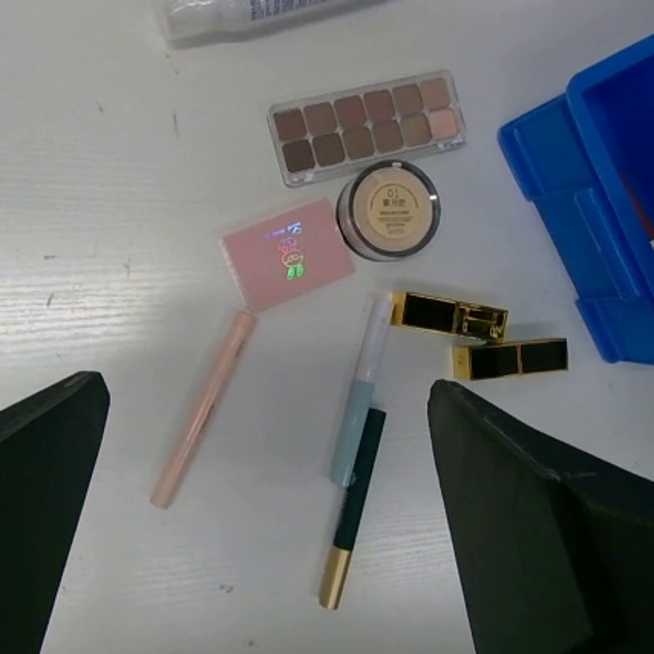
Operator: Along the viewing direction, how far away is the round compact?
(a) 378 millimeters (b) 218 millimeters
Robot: a
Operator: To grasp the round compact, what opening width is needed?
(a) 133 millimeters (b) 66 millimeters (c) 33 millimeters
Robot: b
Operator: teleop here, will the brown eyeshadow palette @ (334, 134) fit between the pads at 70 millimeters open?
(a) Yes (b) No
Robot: a
